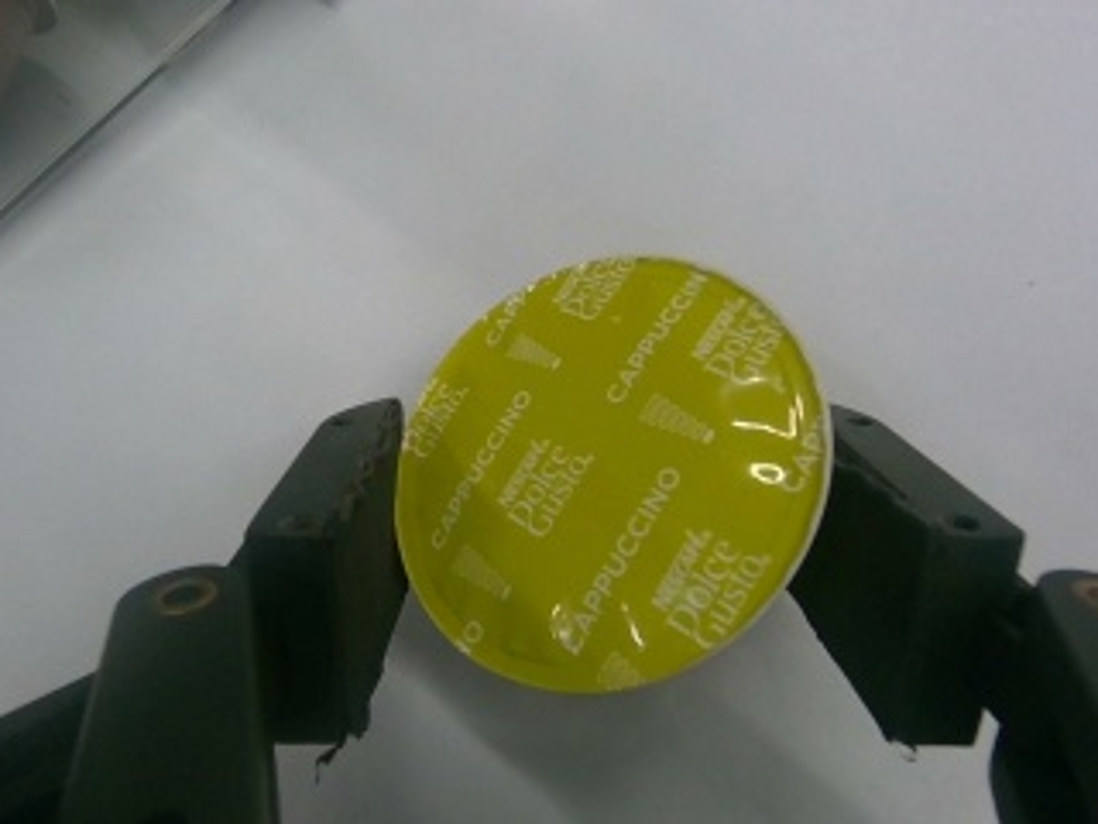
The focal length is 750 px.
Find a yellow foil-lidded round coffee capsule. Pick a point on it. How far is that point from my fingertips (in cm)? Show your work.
Where the fingertips would meet: at (585, 468), depth ≈ 11.2 cm
Yellow foil-lidded round coffee capsule: at (615, 465), depth ≈ 7.5 cm
Forward = object depth - fingertip depth = 7.5 - 11.2 = -3.7 cm
Right of the fingertips ≈ 0.0 cm
Down from the fingertips ≈ -0.3 cm
Straight-line distance = sqrt(forward^2 + right^2 + down^2) = sqrt((-3.7)^2 + 0.0^2 + (-0.3)^2) = 3.7 cm
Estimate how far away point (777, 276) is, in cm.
13.5
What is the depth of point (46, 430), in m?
0.120
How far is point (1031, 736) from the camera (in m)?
0.062
